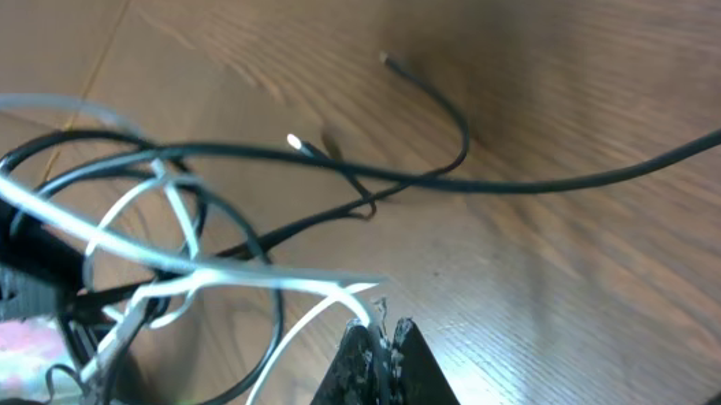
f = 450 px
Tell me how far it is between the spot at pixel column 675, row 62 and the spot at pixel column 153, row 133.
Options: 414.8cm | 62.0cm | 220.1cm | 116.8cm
62.0cm
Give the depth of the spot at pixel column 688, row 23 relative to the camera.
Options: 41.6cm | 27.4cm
27.4cm
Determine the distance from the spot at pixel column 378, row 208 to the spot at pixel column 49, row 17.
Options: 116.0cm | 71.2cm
71.2cm
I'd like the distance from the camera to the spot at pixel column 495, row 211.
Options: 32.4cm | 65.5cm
32.4cm
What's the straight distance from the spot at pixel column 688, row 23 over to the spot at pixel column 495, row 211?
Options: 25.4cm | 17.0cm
17.0cm
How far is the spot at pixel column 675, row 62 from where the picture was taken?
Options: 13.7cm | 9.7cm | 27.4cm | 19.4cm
27.4cm
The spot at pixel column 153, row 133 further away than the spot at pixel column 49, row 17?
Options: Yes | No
No
